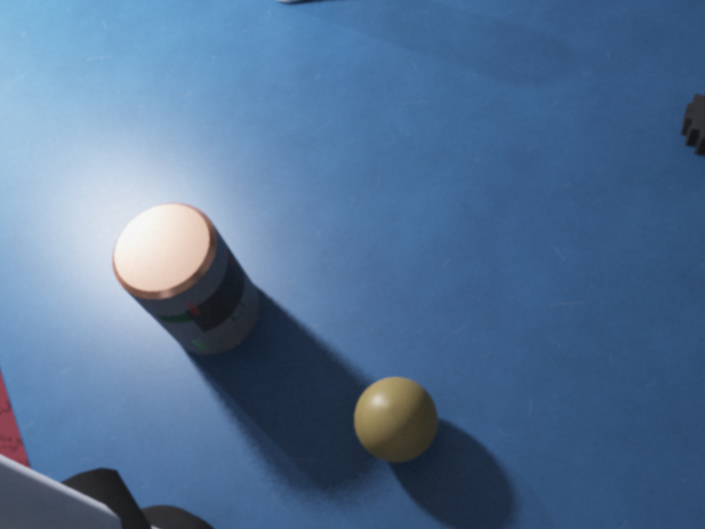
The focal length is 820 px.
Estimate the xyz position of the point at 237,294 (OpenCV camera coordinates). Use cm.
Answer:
(-8.3, 2.1, 59.3)

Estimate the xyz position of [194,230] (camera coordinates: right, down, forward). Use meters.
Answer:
(-0.106, -0.023, 0.556)

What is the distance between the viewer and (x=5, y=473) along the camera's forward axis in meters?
0.35

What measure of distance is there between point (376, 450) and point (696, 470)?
0.21 meters

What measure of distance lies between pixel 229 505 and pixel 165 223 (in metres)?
0.20

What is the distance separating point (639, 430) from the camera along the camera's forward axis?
54.8cm

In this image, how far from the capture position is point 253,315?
62.8 cm

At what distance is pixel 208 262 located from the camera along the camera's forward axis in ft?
1.79

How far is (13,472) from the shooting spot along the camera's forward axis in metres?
0.36

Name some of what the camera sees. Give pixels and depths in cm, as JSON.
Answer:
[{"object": "ball", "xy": [395, 419], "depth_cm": 52.6}, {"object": "can", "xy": [186, 278], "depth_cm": 53.9}]

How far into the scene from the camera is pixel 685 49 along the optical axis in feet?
2.24

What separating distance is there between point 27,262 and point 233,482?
27.6cm

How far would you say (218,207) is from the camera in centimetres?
69.6

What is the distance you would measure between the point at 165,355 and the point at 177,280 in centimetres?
12.2

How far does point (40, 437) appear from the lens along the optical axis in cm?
62.9
